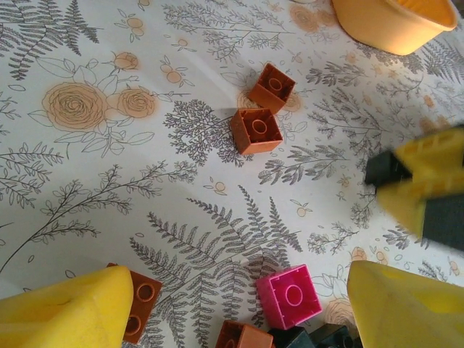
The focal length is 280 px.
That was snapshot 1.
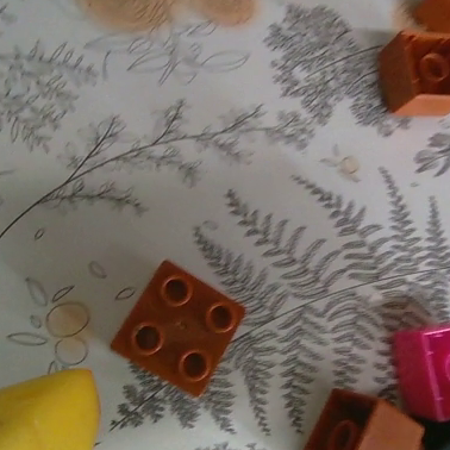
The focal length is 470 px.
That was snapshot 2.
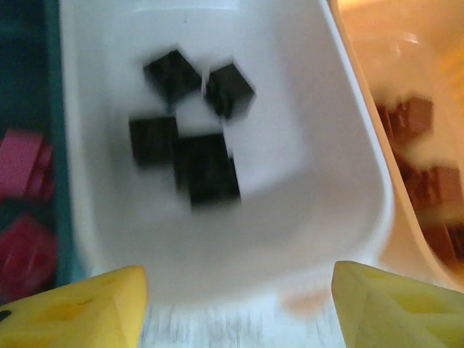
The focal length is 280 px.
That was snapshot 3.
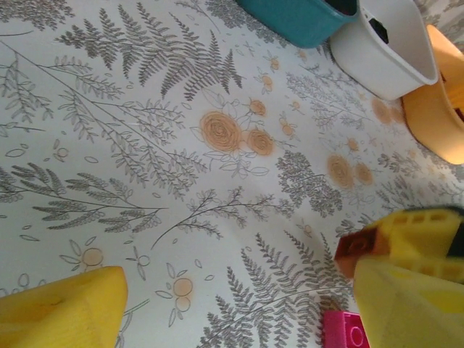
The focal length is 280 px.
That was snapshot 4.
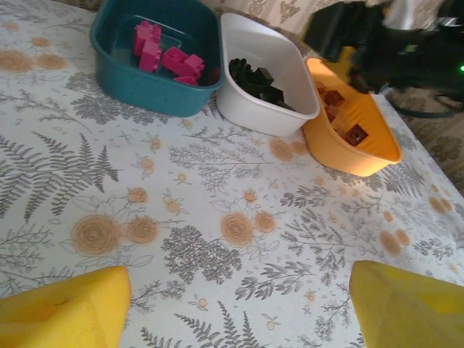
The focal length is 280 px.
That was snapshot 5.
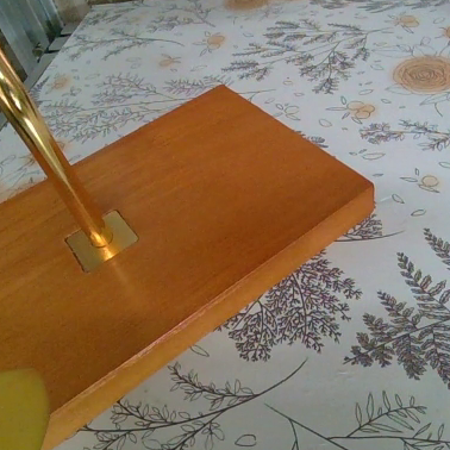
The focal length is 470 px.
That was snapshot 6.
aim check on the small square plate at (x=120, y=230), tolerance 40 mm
No
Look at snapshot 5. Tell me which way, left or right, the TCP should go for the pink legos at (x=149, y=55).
Left
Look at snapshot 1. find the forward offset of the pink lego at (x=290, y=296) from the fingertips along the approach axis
62 mm
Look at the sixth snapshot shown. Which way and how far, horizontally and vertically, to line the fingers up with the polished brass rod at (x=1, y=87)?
87 mm left and 45 mm up
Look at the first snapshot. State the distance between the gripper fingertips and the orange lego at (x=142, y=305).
82 mm
